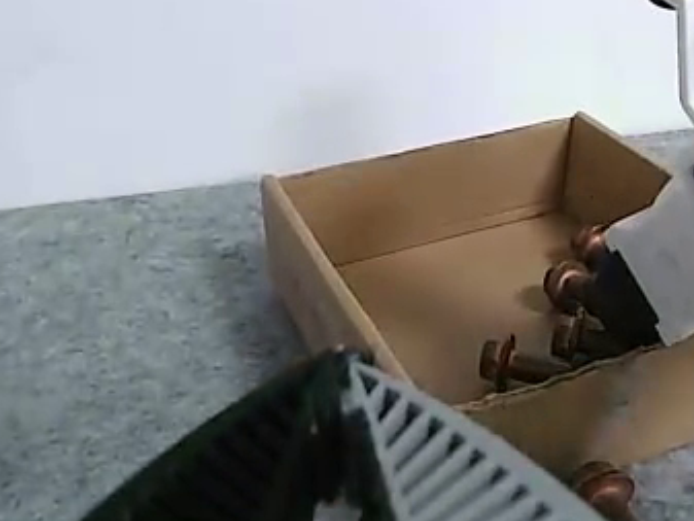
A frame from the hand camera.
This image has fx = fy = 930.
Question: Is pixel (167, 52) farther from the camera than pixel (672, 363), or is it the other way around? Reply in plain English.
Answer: Of pixel (167, 52) and pixel (672, 363), the camera is farther from pixel (167, 52).

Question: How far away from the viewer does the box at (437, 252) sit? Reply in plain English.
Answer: Seen from the camera, the box at (437, 252) lies at a depth of 40.8 centimetres.

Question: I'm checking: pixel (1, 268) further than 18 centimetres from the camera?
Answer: yes

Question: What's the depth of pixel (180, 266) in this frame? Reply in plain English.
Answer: From where the picture was taken, pixel (180, 266) is about 41.4 centimetres away.

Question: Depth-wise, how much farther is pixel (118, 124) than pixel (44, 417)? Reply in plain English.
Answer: From the viewpoint, pixel (118, 124) is farther than pixel (44, 417) by approximately 12.7 centimetres.

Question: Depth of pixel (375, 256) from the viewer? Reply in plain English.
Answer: In this image, the depth of pixel (375, 256) is roughly 40.6 centimetres.

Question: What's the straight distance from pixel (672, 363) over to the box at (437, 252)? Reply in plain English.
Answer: The actual distance between pixel (672, 363) and the box at (437, 252) is close to 14.9 centimetres.

